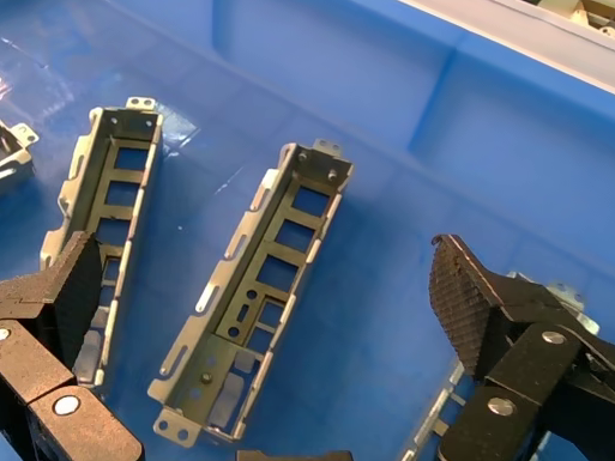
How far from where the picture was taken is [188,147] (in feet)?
0.864

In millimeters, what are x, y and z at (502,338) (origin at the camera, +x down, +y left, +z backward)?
(24, -42, -122)

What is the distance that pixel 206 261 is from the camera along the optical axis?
0.230 m

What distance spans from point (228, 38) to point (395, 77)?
99mm

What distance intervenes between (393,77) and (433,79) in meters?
0.019

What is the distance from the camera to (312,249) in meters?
0.217

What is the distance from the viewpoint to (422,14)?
0.221 metres

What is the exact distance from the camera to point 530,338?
107mm

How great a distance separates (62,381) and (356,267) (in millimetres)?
167

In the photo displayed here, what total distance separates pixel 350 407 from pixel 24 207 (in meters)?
0.169

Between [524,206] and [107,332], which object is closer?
[107,332]

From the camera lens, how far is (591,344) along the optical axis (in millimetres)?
109

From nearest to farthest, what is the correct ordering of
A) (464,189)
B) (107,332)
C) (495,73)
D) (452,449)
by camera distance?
(452,449) → (107,332) → (495,73) → (464,189)

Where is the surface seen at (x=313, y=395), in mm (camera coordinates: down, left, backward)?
(63, -2, -204)

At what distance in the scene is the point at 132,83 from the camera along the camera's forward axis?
28.3 cm

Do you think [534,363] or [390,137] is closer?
[534,363]

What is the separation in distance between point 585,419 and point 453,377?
0.352 feet

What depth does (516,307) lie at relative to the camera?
12.3 centimetres

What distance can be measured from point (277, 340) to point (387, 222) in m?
0.087

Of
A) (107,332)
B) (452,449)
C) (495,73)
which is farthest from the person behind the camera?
(495,73)

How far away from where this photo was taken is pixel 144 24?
0.311 m

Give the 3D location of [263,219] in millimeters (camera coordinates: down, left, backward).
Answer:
(-5, 19, -216)

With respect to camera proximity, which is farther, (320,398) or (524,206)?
(524,206)
